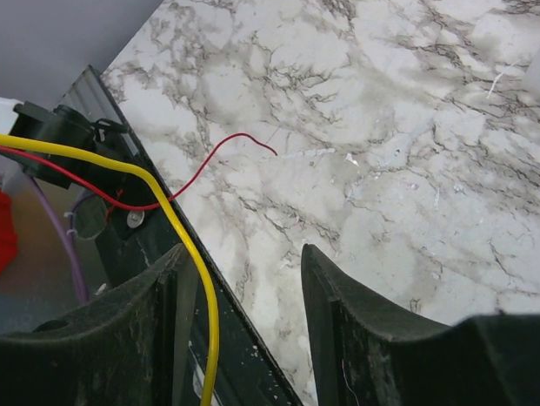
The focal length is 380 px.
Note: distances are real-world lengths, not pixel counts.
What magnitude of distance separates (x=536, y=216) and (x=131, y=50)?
24.62 inches

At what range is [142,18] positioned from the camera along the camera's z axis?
0.684 meters

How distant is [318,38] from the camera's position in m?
0.435

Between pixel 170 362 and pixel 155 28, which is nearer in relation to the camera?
pixel 170 362

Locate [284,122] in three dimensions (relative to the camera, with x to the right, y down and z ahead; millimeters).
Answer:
(16, -89, 419)

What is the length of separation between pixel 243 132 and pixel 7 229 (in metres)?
0.460

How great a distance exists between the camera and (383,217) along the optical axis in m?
0.330

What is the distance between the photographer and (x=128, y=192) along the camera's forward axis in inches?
19.81

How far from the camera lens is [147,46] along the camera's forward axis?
0.615m

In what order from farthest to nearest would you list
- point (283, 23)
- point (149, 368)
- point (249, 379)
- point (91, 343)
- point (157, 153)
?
point (157, 153) > point (283, 23) > point (249, 379) > point (149, 368) > point (91, 343)

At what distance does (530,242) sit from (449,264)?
5.6 centimetres

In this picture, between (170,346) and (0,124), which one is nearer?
(170,346)

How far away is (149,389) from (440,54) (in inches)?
14.74

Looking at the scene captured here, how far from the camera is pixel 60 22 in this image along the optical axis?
0.621 meters

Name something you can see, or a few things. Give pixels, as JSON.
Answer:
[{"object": "yellow cable", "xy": [181, 232]}]

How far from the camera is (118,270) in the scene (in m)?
0.469

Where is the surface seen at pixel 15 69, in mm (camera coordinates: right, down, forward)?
(-438, -229, 631)

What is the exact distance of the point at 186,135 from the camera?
49.3 centimetres
